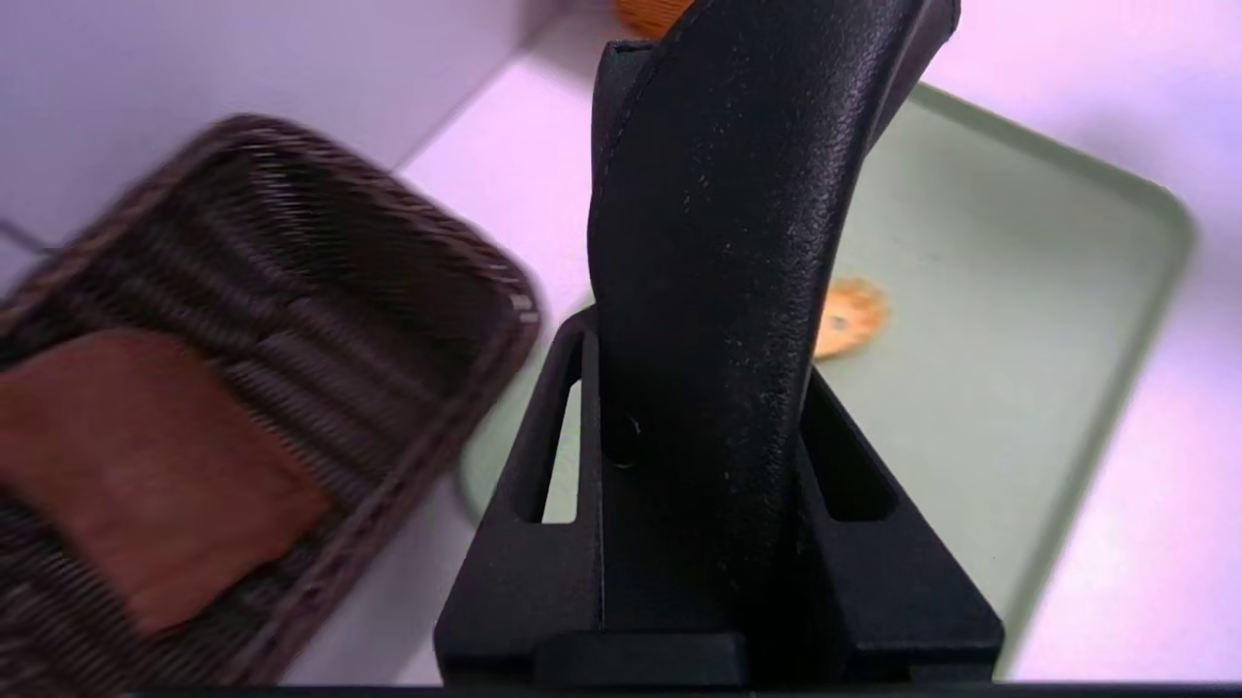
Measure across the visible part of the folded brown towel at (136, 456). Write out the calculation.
Actual size ≈ 12.1 cm
Edge pixels: (39, 353), (246, 573)
Size in pixels = √((246 − 39)² + (573 − 353)²) = 302 px
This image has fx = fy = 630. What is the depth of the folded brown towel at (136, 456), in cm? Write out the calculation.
Distance = focal length × actual size ÷ size in pixels = 630 × 12.1 ÷ 302 = 25.2 cm
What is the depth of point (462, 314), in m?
0.305
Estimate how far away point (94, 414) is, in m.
0.250
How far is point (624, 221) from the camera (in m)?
0.089
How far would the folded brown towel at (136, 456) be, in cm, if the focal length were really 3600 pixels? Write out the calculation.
Distance = focal length × actual size ÷ size in pixels = 3600 × 12.1 ÷ 302 = 144.2 cm
